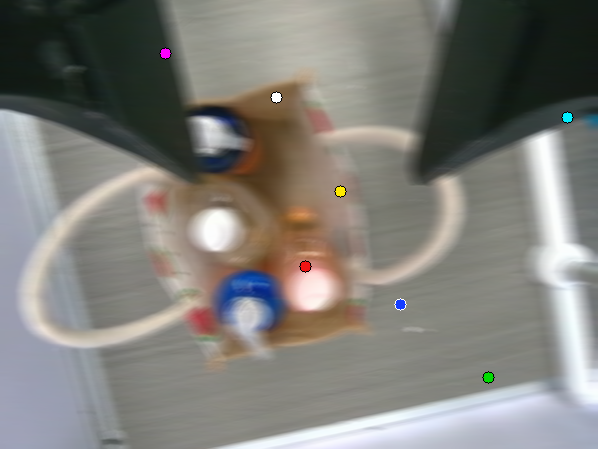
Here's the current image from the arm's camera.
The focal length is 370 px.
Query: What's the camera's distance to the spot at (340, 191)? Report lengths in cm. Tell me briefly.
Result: 32.2 centimetres.
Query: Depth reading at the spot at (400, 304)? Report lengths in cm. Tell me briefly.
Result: Approximately 45.7 centimetres.
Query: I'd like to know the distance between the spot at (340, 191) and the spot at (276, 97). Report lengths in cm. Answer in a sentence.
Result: I'd say 9.6 centimetres.
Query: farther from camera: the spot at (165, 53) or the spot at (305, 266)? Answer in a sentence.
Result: The spot at (305, 266) is more distant.
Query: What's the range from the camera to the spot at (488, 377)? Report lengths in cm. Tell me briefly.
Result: About 47.2 centimetres.
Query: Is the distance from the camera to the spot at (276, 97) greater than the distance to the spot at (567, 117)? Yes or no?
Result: yes
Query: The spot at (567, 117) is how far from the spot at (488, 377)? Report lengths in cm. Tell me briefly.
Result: About 48.7 centimetres apart.
